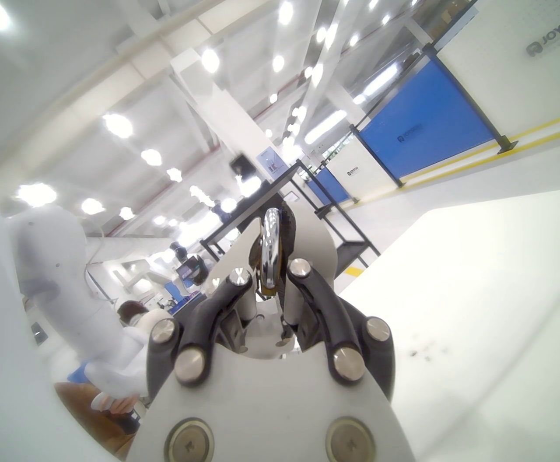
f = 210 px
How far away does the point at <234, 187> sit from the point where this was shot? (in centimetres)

Approx. 561 cm.

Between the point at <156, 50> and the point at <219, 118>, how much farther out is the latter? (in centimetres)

Approx. 68 cm.

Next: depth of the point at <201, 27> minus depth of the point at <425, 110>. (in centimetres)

Approx. 34 cm.

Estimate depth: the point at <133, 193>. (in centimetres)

Approx. 451 cm.

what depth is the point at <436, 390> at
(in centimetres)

Approx. 25 cm.

